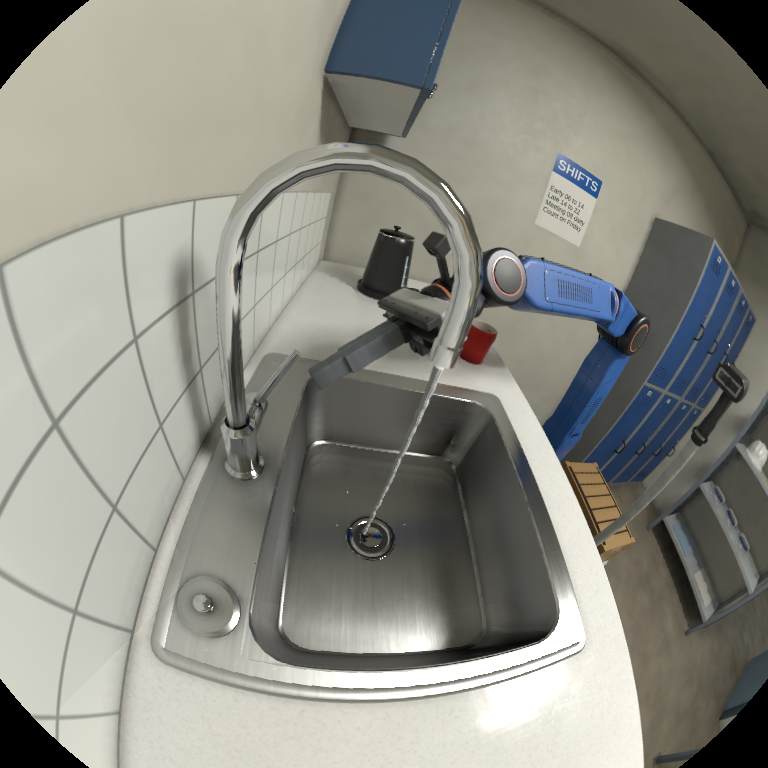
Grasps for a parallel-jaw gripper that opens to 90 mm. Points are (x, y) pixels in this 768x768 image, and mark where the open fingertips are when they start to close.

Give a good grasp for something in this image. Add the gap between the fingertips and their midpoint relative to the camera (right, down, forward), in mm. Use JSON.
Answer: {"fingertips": [[180, 630], [238, 584]], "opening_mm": 86, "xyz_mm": [-171, 219, 189]}

